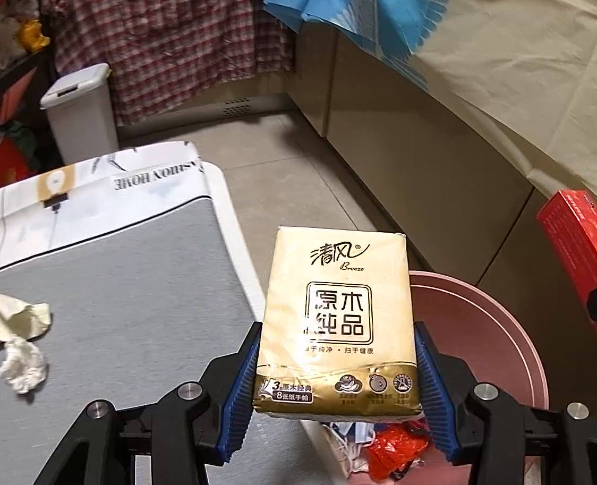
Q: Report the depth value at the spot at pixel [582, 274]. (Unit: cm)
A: Roughly 12.2 centimeters from the viewpoint.
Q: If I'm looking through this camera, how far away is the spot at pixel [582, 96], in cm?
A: I'd estimate 18.4 centimeters.
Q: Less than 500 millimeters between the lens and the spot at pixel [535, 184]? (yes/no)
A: yes
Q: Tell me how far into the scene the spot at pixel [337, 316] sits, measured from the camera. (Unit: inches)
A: The depth is 4.2 inches.
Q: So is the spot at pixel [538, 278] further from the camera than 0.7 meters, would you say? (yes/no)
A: no
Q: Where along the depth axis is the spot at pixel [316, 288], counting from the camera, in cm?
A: Roughly 11.5 centimeters.
